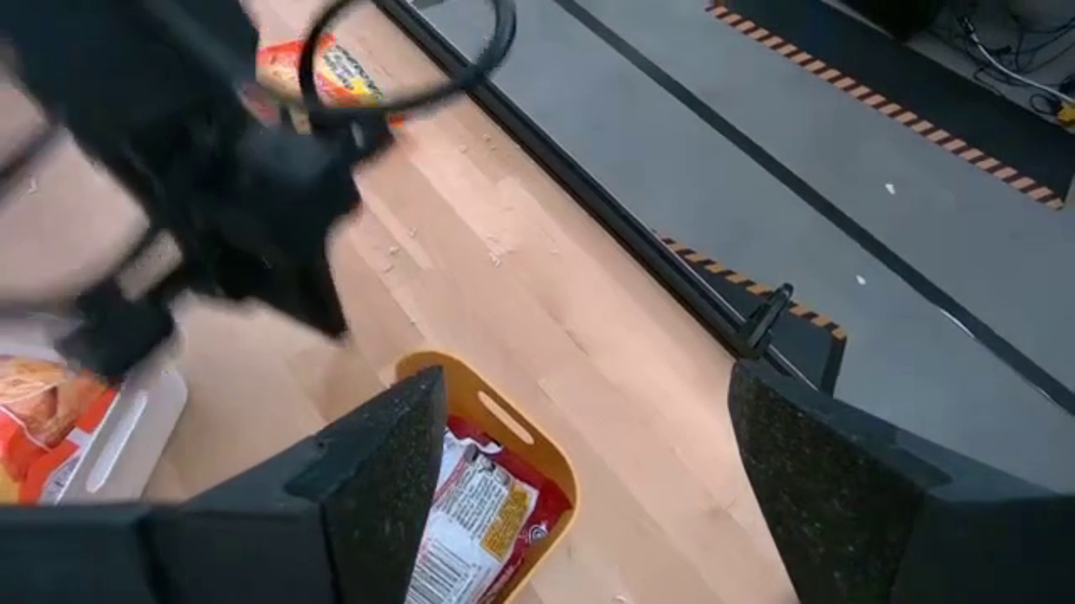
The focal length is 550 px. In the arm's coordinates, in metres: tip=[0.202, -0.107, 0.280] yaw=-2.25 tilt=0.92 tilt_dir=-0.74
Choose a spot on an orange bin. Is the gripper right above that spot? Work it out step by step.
Orange bin: at (479, 403)
Spot straight below the gripper: (514, 555)
Gap right in the image ≈ -0.026 m
Gap up in the image ≈ 0.087 m
Image right, in the arm's axes = (cos(yaw), sin(yaw)) = (cos(-2.25), sin(-2.25)) = (-0.628, -0.778)
Image up, in the arm's axes = (-sin(yaw), cos(yaw)) = (0.778, -0.628)
Move = gap right × image right + gap up × image up = -0.026 × (-0.628, -0.778) + 0.087 × (0.778, -0.628) = (0.084, -0.034) m
Target = tip + move = (0.202, -0.107) + (0.084, -0.034) = (0.286, -0.141) m
Distance to move = √(0.084² + (-0.034)²) = 0.091 m
Lined up (within 0.02 m)? 0.091 ≥ 0.02, so no
